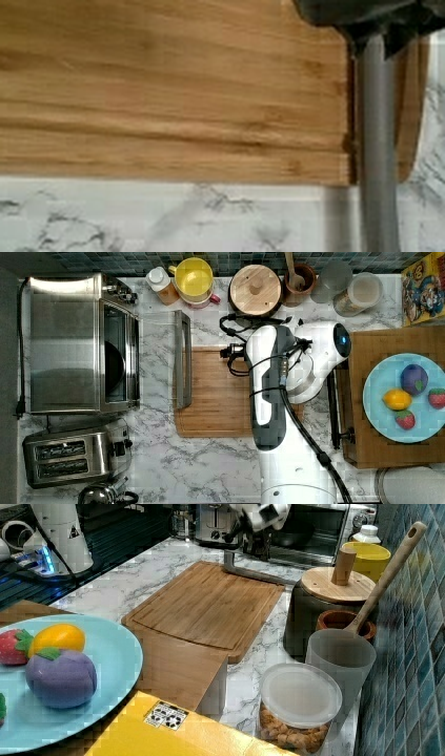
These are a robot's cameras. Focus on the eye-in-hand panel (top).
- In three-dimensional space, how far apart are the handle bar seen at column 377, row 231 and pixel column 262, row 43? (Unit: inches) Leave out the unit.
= 3.7
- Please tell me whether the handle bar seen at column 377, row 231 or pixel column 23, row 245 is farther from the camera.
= handle bar seen at column 377, row 231
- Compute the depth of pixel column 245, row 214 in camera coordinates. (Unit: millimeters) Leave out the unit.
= 324
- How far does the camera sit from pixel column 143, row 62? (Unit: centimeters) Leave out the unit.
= 28.1
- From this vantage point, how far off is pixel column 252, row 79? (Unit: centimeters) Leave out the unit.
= 31.0
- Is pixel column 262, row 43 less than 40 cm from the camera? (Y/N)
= Y
